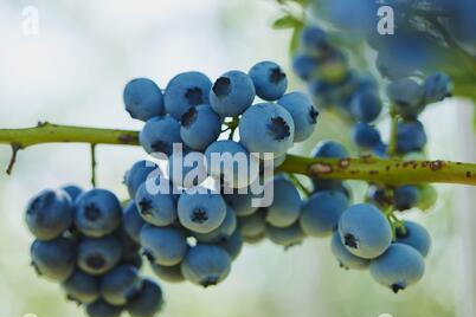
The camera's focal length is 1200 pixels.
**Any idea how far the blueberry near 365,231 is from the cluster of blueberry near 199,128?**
Around 2.2 inches

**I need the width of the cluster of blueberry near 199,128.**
Around 2.6 inches

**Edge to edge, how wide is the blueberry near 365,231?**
Around 0.6 inches

